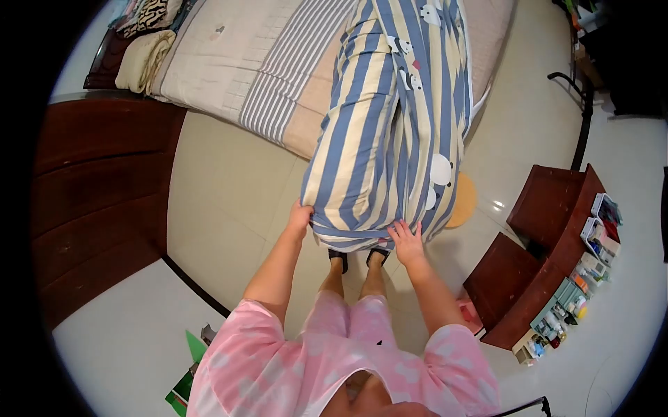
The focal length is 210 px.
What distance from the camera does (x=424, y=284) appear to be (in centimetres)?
46.3

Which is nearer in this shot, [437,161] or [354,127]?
[354,127]

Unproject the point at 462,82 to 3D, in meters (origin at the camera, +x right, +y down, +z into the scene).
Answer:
(0.345, -0.423, 0.517)

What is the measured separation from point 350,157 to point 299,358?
44.2 centimetres

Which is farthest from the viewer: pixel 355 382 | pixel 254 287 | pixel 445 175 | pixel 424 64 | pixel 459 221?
pixel 459 221

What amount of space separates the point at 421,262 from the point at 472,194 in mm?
547

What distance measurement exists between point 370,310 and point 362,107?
0.67m

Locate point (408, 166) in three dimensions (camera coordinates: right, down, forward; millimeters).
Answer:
(162, -143, 602)

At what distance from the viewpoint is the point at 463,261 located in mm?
1137

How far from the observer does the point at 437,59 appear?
0.47 metres

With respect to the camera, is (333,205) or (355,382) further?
(333,205)

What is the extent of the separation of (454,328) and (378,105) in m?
0.53

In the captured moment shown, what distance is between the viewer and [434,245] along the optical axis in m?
1.15

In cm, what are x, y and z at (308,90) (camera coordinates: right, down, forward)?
(-15.9, -44.4, 65.1)

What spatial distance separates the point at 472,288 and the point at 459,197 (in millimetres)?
593

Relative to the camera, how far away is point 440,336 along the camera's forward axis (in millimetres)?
323

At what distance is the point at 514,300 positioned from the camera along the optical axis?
701 mm

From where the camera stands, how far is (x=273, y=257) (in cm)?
45.1

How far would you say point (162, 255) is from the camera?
152.8 centimetres

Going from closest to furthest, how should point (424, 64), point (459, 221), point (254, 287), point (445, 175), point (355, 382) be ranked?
point (355, 382)
point (254, 287)
point (424, 64)
point (445, 175)
point (459, 221)

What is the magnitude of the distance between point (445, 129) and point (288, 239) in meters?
0.52

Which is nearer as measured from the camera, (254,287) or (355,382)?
(355,382)

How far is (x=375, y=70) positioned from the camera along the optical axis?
0.46 metres
